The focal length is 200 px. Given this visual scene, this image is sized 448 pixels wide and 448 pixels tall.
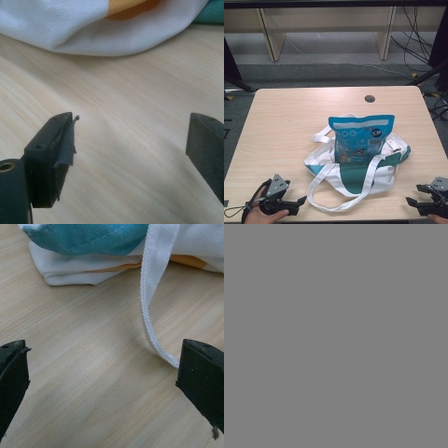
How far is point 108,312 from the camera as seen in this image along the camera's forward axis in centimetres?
15.8

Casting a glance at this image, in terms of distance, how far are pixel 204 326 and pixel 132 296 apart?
6.0cm

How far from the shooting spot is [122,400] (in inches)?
4.98

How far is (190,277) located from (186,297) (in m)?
0.026

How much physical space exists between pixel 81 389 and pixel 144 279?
75 millimetres

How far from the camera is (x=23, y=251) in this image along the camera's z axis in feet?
0.583

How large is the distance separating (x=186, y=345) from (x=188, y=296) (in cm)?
10.2

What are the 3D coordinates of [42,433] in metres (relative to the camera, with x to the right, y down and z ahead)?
(-0.039, 0.055, 0.109)

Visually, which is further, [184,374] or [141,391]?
[141,391]

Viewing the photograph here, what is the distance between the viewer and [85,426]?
11.5cm

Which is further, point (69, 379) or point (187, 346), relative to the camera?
point (69, 379)

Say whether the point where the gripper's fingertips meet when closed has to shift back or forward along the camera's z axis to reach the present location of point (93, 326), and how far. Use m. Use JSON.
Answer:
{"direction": "forward", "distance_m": 0.035}

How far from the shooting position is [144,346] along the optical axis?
0.149 m

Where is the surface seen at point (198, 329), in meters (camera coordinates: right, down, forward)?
(0.066, -0.005, 0.166)

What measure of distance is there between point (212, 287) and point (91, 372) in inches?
5.40

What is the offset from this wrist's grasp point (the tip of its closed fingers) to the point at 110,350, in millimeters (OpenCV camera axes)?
(3, 3, 28)

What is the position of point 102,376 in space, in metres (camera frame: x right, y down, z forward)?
(-0.007, 0.026, 0.131)

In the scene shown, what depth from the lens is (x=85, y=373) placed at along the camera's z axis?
0.130m

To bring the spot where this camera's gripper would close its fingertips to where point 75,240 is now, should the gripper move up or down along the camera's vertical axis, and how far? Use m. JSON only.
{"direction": "up", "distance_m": 0.068}

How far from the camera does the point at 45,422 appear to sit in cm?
11.2

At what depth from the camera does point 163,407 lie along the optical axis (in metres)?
0.130

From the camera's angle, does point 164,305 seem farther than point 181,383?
Yes

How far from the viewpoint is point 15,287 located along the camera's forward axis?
155mm

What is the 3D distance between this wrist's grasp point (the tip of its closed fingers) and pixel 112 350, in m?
0.029

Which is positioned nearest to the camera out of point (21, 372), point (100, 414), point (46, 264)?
point (21, 372)

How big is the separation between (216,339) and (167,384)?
0.058 m

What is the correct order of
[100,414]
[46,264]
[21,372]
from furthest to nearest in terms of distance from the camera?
1. [46,264]
2. [100,414]
3. [21,372]
